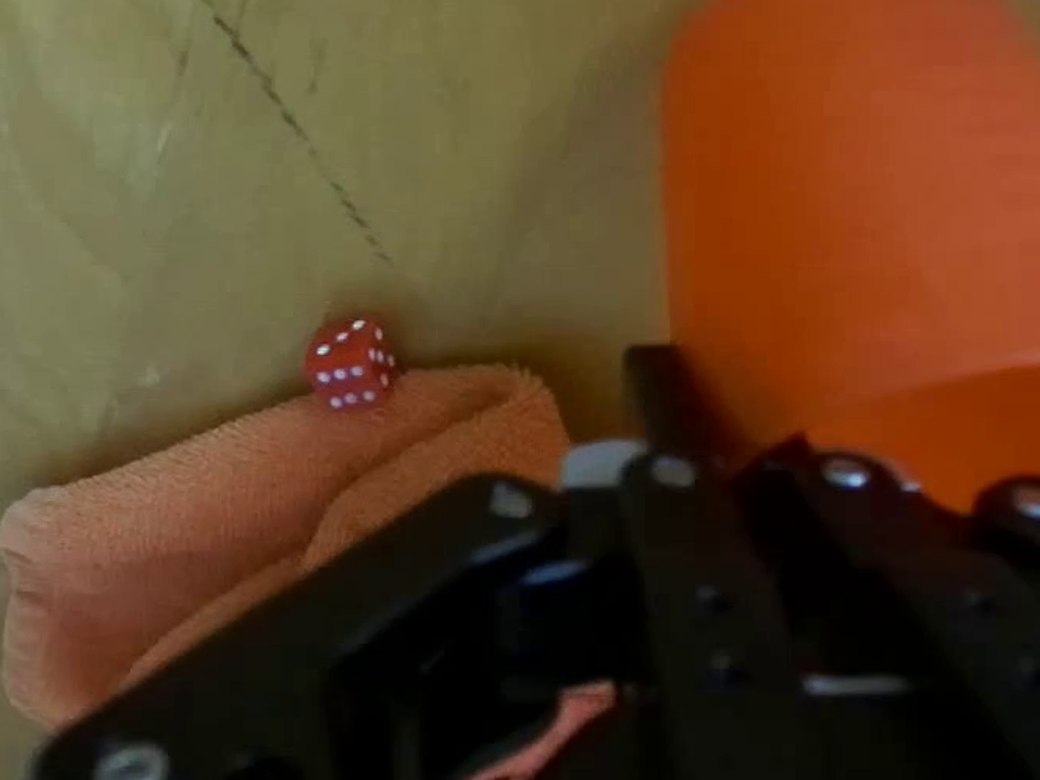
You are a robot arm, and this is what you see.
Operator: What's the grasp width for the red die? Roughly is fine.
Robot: 2 cm
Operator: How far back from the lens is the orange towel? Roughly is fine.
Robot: 29 cm
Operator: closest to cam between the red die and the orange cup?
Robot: The orange cup
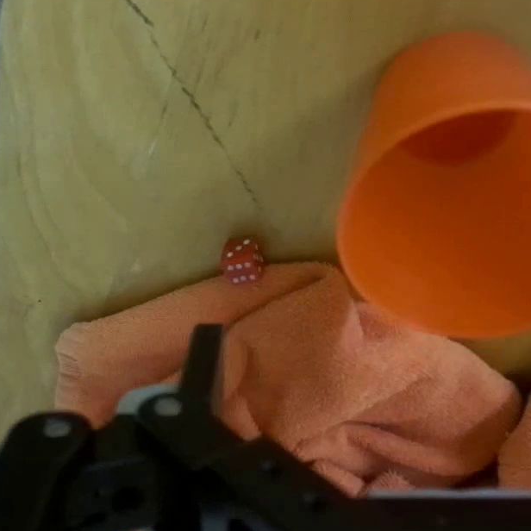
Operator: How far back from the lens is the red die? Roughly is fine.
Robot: 28 cm
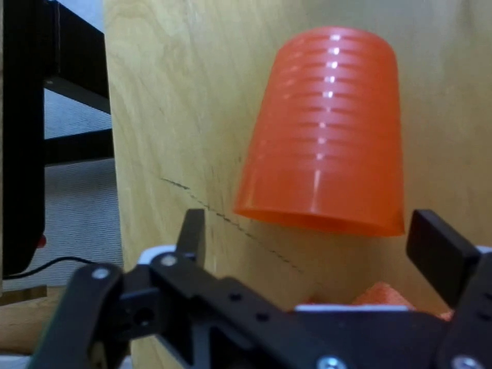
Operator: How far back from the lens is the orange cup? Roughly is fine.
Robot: 15 cm
